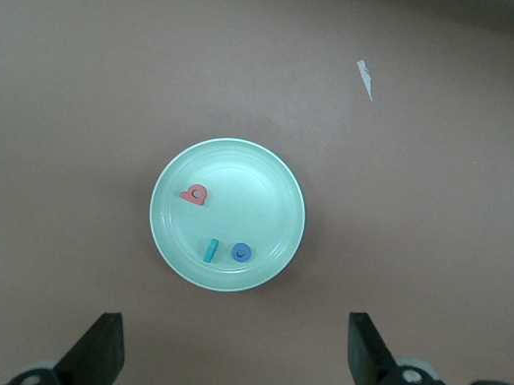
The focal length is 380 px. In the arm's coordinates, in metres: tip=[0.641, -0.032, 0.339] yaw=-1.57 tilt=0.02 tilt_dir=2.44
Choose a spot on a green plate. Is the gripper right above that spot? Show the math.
Green plate: at (252, 207)
Going straight down, the gripper lands at: (257, 195)
Gap right in the image ≈ -0.007 m
Gap up in the image ≈ -0.015 m
Image right, in the arm's axes = (cos(yaw), sin(yaw)) = (cos(-1.57), sin(-1.57)) = (0.001, -1.000)
Image up, in the arm's axes = (-sin(yaw), cos(yaw)) = (1.000, 0.001)
Move = gap right × image right + gap up × image up = -0.007 × (0.001, -1.000) + (-0.015) × (1.000, 0.001) = (-0.015, 0.007) m
Target = tip + move = (0.641, -0.032) + (-0.015, 0.007) = (0.626, -0.025) m
Distance to move = √((-0.015)² + 0.007²) = 0.017 m
Lined up (within 0.02 m)? 0.017 < 0.02, so yes
